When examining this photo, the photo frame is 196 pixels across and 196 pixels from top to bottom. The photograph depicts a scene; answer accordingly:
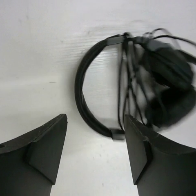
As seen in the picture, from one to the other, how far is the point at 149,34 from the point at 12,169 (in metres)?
0.285

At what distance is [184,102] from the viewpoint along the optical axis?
235 mm

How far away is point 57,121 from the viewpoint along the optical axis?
0.389 feet

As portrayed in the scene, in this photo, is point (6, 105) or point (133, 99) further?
point (133, 99)

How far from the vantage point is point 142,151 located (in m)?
0.084

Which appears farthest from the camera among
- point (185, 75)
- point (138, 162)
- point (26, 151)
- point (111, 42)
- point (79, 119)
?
point (79, 119)

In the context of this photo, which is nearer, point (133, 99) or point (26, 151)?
point (26, 151)

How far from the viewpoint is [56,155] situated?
115mm

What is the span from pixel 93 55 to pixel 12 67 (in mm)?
123

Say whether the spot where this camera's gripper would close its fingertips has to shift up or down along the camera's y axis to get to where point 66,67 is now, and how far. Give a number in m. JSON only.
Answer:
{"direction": "up", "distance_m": 0.068}

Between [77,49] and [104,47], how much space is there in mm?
44

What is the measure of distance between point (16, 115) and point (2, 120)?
22mm

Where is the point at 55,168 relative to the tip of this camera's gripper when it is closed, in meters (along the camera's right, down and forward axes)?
(-0.030, 0.032, -0.035)

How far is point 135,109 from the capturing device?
293mm

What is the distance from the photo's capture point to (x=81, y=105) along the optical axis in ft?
0.804

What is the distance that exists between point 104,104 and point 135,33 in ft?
0.437

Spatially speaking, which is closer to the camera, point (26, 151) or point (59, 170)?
point (26, 151)

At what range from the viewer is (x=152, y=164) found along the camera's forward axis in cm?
7.0

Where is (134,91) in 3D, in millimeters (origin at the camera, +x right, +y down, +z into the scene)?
(67, -11, 286)

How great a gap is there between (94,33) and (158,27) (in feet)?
0.378

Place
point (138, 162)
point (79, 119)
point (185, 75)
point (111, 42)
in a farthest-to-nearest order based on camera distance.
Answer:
1. point (79, 119)
2. point (111, 42)
3. point (185, 75)
4. point (138, 162)

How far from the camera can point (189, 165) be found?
0.045 m

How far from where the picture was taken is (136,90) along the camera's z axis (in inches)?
11.24

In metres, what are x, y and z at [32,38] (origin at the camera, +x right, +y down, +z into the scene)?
(-0.098, -0.088, 0.243)

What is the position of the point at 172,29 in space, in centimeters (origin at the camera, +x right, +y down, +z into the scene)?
(13.6, -12.5, 28.5)

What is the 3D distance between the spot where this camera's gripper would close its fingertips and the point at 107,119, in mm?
141

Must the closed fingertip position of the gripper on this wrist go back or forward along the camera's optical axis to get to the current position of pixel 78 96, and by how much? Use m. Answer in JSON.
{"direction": "forward", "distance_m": 0.093}
